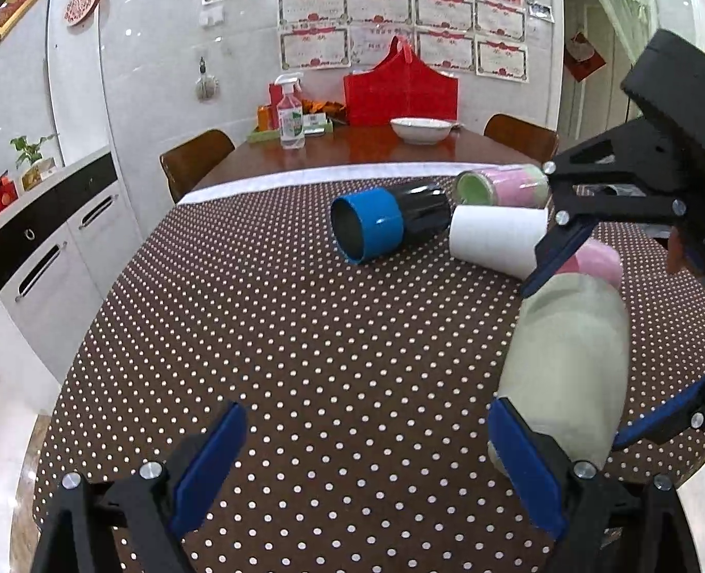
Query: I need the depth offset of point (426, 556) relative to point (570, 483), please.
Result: Approximately 2.0 in.
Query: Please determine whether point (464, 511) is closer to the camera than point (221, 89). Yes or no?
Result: Yes.
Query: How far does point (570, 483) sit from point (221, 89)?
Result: Approximately 57.6 in.
